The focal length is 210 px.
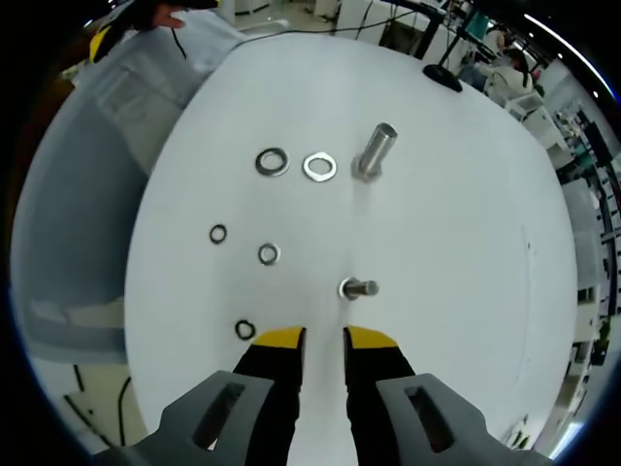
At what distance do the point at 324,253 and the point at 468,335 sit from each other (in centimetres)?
19.9

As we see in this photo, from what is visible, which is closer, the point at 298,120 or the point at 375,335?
the point at 375,335

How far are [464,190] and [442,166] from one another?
4.5 cm

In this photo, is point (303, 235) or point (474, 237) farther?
point (474, 237)

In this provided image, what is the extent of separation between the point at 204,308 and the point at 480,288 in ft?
1.002

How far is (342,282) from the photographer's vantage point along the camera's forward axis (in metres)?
0.176

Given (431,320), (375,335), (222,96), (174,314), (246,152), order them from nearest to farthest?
(375,335), (174,314), (431,320), (246,152), (222,96)

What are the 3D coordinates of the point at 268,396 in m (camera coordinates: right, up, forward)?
(-0.016, -0.051, 0.049)

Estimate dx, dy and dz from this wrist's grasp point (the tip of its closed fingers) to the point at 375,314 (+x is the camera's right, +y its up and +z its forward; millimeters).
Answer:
(48, -8, 46)

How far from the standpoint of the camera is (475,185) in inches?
9.02

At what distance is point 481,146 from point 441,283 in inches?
11.30

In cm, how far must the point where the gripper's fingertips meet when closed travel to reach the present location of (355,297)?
5.5

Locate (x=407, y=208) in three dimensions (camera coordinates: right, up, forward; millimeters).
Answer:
(95, 31, 203)

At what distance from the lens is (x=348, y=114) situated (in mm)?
231

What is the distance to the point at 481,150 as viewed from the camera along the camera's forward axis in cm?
25.7

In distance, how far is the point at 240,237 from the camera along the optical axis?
177mm

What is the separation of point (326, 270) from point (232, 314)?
0.302 ft

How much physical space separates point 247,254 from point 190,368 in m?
0.130

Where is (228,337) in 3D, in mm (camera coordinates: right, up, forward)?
(-78, -88, 153)

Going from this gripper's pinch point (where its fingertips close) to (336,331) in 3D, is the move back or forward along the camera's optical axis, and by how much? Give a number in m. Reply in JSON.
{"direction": "forward", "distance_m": 0.040}

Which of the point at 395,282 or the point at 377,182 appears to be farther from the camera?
the point at 377,182

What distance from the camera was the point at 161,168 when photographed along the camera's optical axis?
186 mm

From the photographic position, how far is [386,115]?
240 mm

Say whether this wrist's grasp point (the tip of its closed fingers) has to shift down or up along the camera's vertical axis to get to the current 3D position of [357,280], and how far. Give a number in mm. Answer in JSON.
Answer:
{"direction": "up", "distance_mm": 23}

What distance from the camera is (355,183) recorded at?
0.203 metres

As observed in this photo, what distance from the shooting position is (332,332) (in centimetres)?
16.5

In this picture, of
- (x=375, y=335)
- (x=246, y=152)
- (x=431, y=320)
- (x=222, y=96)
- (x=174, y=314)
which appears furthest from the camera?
(x=222, y=96)
